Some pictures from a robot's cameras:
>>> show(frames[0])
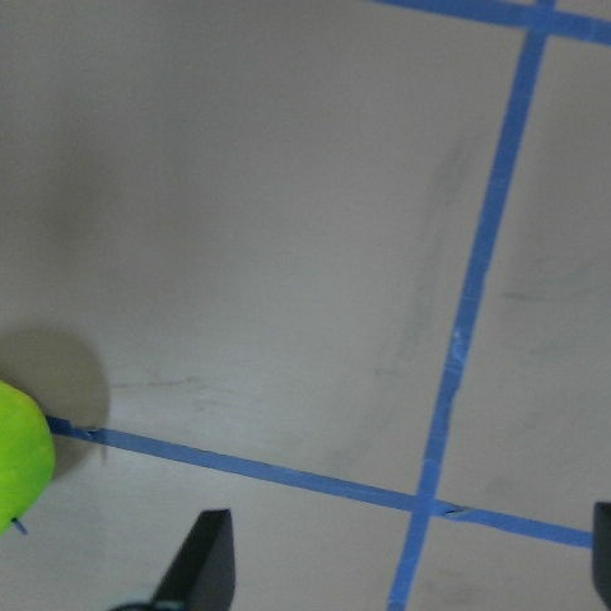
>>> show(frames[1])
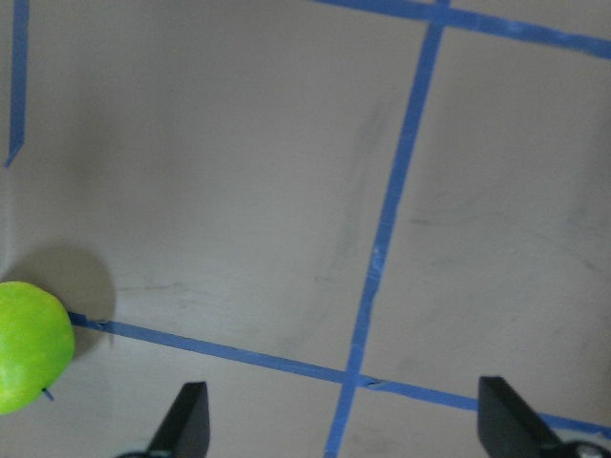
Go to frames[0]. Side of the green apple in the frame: left.
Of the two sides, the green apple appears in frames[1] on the left.
